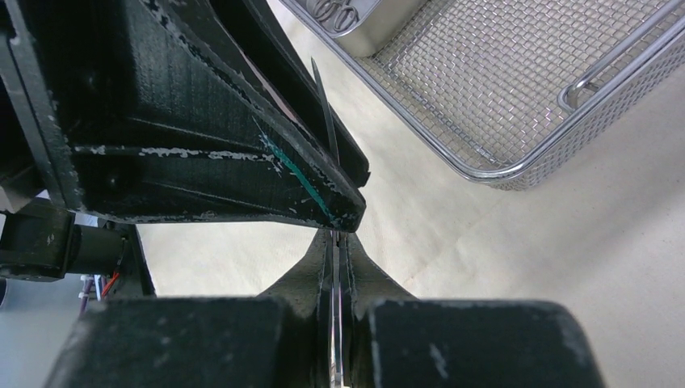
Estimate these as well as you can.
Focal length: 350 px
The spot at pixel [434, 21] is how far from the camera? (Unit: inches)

11.7 inches

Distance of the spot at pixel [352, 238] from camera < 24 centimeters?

yes

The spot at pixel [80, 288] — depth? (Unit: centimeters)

52.9 centimeters

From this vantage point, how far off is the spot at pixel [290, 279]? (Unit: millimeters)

89 millimeters

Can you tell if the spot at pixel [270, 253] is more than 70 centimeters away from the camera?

no

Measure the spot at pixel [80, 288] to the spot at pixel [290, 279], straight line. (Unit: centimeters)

59.7 centimeters

